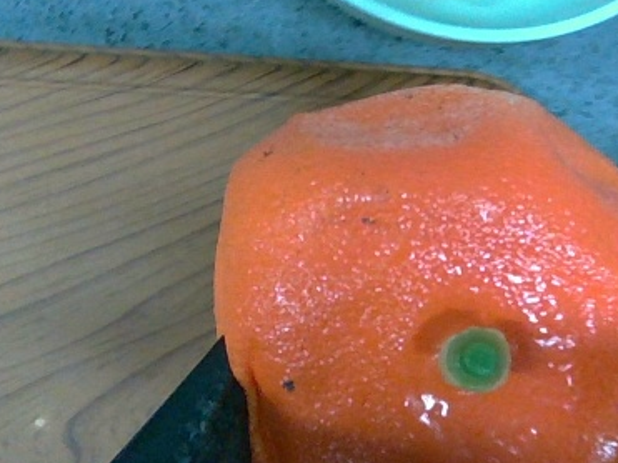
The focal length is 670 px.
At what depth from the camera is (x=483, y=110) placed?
91mm

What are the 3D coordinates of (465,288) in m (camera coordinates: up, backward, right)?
(-0.007, -0.078, 0.019)

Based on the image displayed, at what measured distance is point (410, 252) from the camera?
78mm

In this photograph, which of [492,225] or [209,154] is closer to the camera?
[492,225]

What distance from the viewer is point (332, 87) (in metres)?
0.194

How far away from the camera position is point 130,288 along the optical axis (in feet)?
0.635

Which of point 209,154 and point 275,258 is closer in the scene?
point 275,258

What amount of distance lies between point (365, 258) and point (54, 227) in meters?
0.138

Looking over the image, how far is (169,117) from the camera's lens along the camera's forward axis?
0.194 metres

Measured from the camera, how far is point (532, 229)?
0.253 ft

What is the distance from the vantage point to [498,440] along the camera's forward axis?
8.0 cm

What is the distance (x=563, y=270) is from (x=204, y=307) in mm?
132

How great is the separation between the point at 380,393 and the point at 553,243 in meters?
0.028

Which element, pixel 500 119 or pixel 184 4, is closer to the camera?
pixel 500 119

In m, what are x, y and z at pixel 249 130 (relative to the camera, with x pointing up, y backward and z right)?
(0.029, -0.194, -0.017)

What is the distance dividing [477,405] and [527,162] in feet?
0.100

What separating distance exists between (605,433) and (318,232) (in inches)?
1.71

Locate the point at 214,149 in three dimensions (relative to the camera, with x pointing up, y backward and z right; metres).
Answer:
(0.024, -0.194, -0.027)

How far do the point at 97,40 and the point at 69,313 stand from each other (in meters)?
0.082

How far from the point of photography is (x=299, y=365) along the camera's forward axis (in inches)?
3.23

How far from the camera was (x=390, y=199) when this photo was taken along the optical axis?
8.0cm
